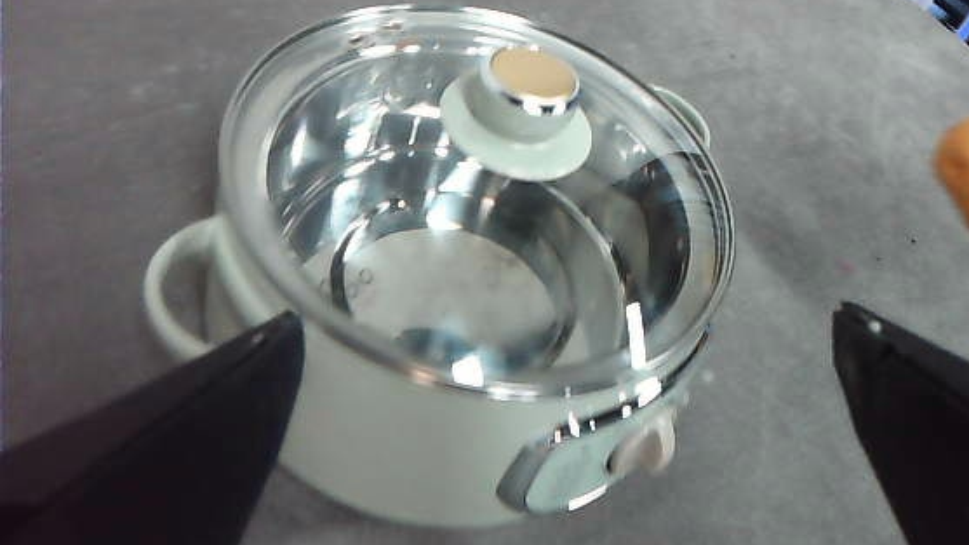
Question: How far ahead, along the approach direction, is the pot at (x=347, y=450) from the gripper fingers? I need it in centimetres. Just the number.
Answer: 15.1

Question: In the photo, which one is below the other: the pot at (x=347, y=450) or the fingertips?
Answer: the pot at (x=347, y=450)

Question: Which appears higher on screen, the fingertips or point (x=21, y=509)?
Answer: the fingertips

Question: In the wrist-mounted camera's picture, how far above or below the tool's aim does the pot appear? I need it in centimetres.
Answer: down: 14.9

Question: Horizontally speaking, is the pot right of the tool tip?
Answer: no

